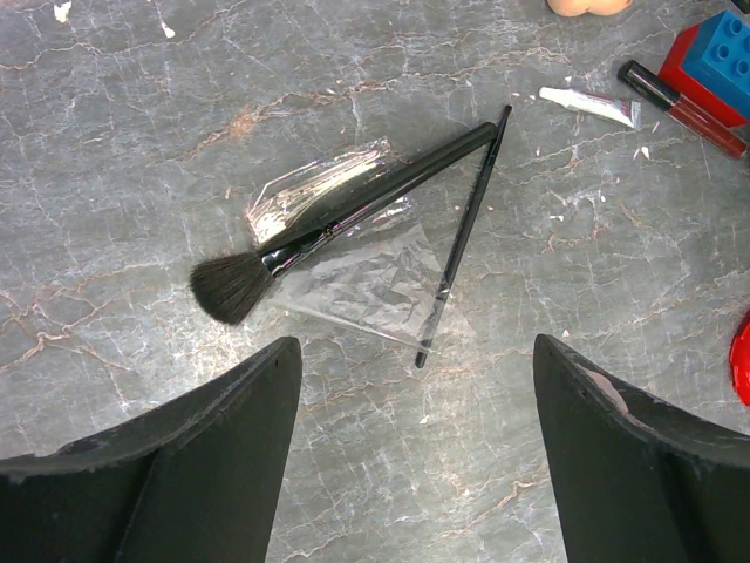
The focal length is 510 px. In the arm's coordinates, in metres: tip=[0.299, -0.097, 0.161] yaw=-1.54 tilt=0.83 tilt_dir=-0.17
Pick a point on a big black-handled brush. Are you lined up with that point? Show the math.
Big black-handled brush: at (232, 280)
Spot straight below the gripper: (363, 295)
Gap right in the picture ≈ -0.070 m
Gap up in the picture ≈ 0.012 m
Picture right, in the arm's axes = (cos(yaw), sin(yaw)) = (cos(-1.54), sin(-1.54)) = (0.031, -1.000)
Picture up, in the arm's axes = (-sin(yaw), cos(yaw)) = (1.000, 0.031)
Move = gap right × picture right + gap up × picture up = -0.070 × (0.031, -1.000) + 0.012 × (1.000, 0.031) = (0.010, 0.070) m
Goal = tip + move = (0.299, -0.097) + (0.010, 0.070) = (0.309, -0.027) m
Distance to move = √(0.010² + 0.070²) = 0.071 m
Lined up (within 0.02 m)? 0.071 ≥ 0.02, so no
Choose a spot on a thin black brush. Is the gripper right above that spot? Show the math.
Thin black brush: at (474, 205)
Spot straight below the gripper: (363, 295)
Gap right in the picture ≈ 0.067 m
Gap up in the picture ≈ 0.052 m
Picture right, in the arm's axes = (cos(yaw), sin(yaw)) = (cos(-1.54), sin(-1.54)) = (0.031, -1.000)
Picture up, in the arm's axes = (-sin(yaw), cos(yaw)) = (1.000, 0.031)
Move = gap right × picture right + gap up × picture up = 0.067 × (0.031, -1.000) + 0.052 × (1.000, 0.031) = (0.054, -0.065) m
Goal = tip + move = (0.299, -0.097) + (0.054, -0.065) = (0.353, -0.162) m
Distance to move = √(0.054² + (-0.065)²) = 0.085 m
Lined up (within 0.02 m)? 0.085 ≥ 0.02, so no
